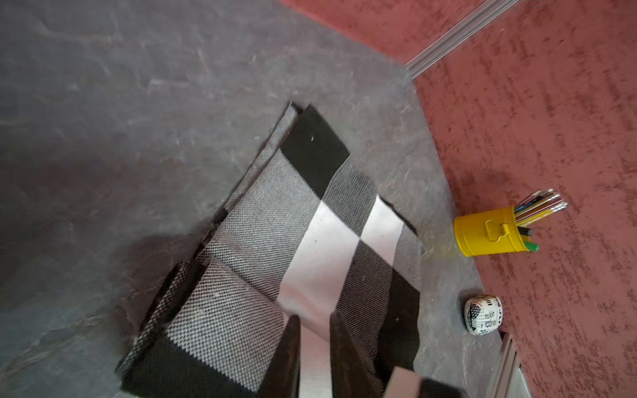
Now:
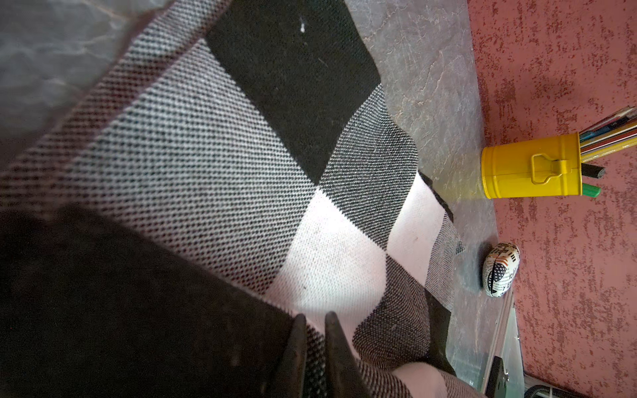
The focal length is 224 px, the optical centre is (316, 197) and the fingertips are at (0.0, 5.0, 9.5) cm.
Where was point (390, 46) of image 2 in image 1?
[370, 160]
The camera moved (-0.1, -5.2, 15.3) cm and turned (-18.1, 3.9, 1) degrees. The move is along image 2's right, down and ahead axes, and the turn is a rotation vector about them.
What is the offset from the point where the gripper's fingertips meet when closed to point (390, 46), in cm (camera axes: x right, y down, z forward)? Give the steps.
Same point in image 1: (370, 160)
Lens distortion: small, but non-square pixels can throw off triangulation
Depth by eye ≈ 20.2 cm
Right of the camera ≈ 6.8 cm
Down from the camera ≈ -12.8 cm
Offset = (right, down, depth) − fingertips = (6.8, -12.8, 20.2) − (0.0, 5.0, 9.5) = (6.8, -17.8, 10.7) cm
Between the fingers? no
